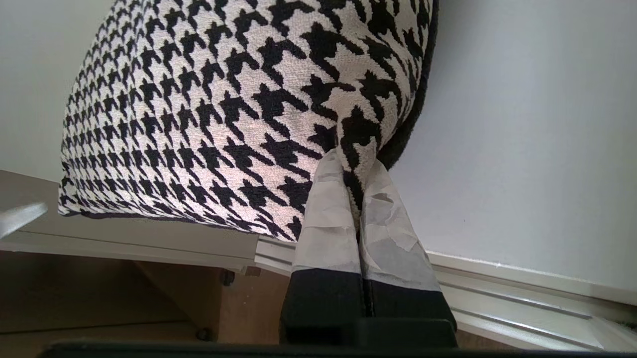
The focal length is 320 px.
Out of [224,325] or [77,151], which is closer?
[77,151]

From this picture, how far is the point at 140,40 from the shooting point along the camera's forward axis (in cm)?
24.6

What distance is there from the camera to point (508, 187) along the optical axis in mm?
582

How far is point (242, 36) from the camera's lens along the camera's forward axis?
0.173m

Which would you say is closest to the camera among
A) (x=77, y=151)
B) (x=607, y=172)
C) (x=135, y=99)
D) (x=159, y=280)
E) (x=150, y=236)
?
(x=135, y=99)

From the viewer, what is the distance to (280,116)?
0.516 ft

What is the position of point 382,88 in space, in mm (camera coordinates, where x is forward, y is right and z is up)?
(148, 29, 43)

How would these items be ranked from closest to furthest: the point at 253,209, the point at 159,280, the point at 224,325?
the point at 253,209 → the point at 224,325 → the point at 159,280

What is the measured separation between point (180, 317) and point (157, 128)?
1.071 m

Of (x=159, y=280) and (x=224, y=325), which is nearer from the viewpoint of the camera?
(x=224, y=325)

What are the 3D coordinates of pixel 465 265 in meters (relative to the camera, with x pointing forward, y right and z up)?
(0.584, 0.266, -0.154)

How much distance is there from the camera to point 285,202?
0.172 meters

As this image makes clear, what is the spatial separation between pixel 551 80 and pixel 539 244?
30.6 cm

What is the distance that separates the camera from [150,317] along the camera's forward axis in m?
1.074

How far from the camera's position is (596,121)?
1.756 feet

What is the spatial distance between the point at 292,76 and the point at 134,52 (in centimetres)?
17.7

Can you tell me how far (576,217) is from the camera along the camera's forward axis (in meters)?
0.514

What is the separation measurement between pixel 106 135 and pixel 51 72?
0.326 metres

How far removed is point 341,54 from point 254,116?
54mm

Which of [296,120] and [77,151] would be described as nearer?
[296,120]

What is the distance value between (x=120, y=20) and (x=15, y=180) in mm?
376

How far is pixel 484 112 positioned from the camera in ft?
2.110

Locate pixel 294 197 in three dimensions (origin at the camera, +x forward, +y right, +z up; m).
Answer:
(0.167, -0.013, -0.008)
